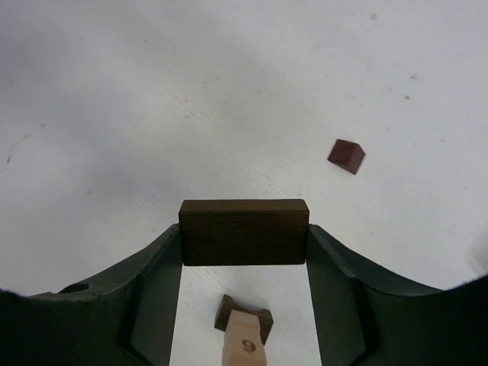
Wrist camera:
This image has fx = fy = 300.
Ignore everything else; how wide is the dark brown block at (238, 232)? Somewhere near 3.0 cm.
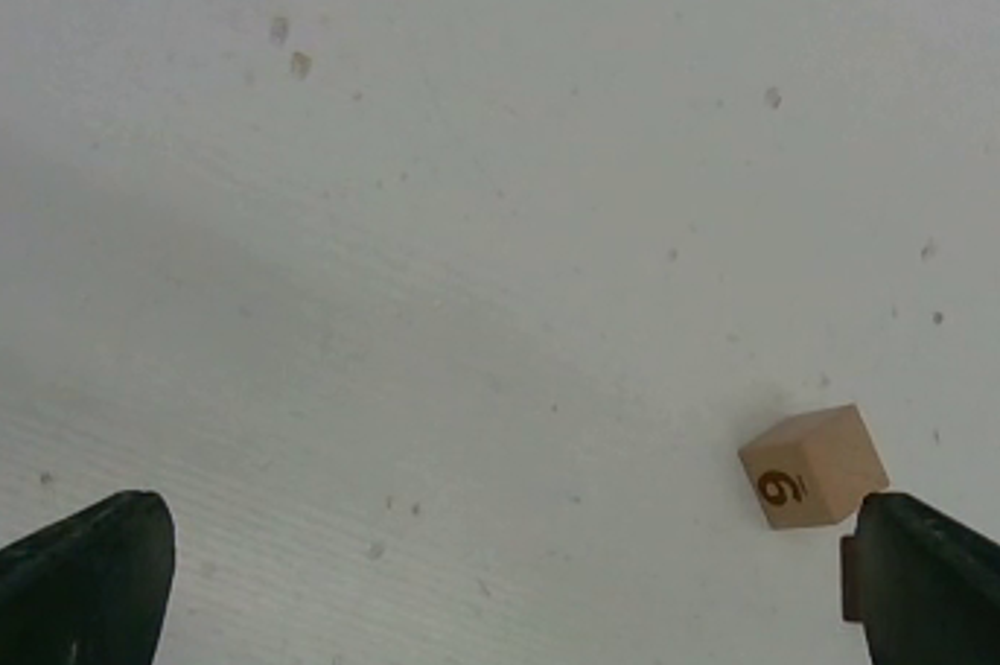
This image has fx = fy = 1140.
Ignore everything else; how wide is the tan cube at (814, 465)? Somewhere near 4.0 cm.
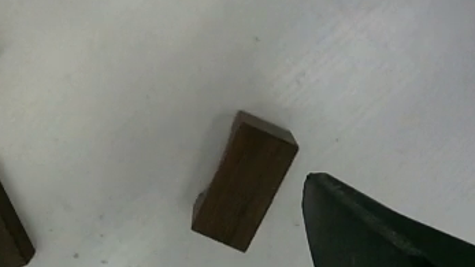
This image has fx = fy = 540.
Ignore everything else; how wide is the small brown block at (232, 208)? Somewhere near 3.0 cm.
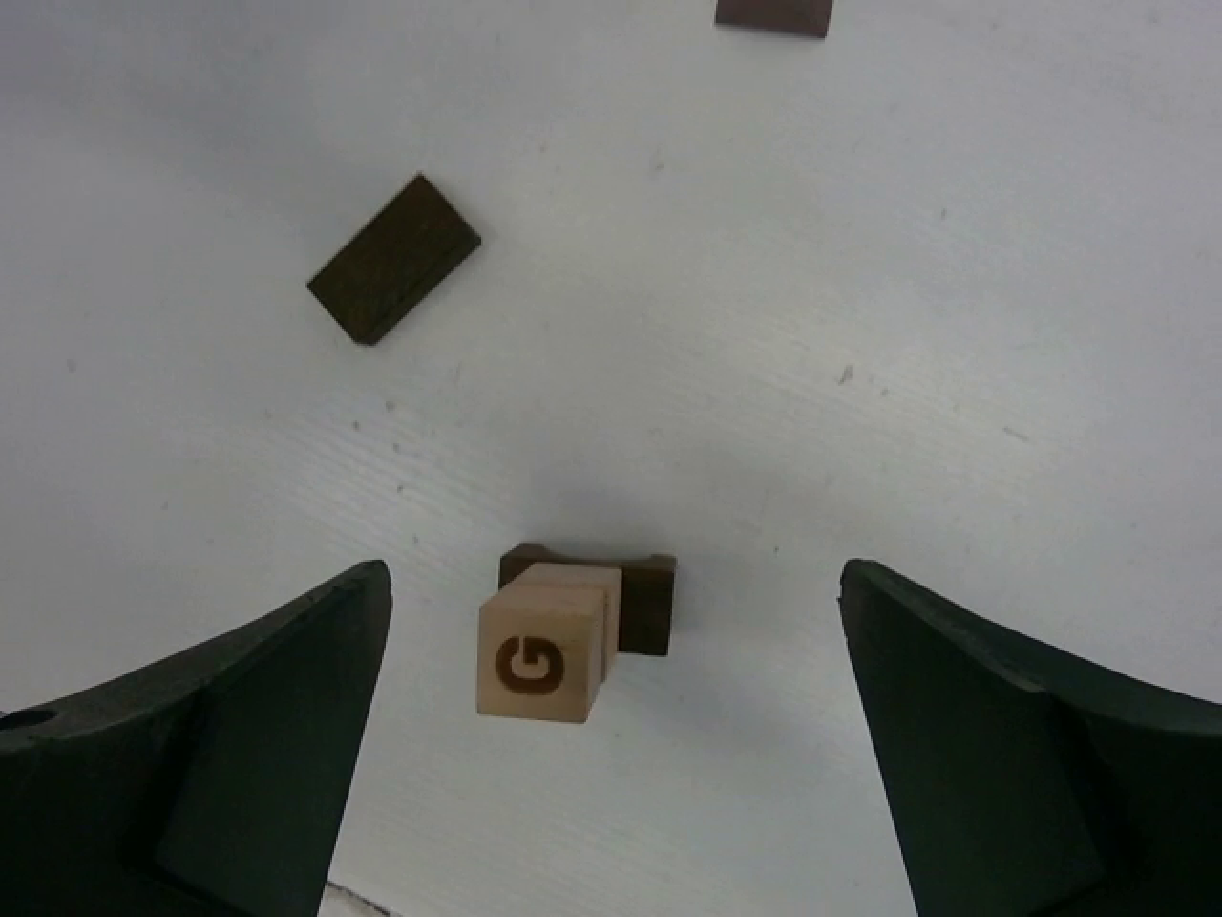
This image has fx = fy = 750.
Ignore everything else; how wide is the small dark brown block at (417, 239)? Somewhere near 3.3 cm.
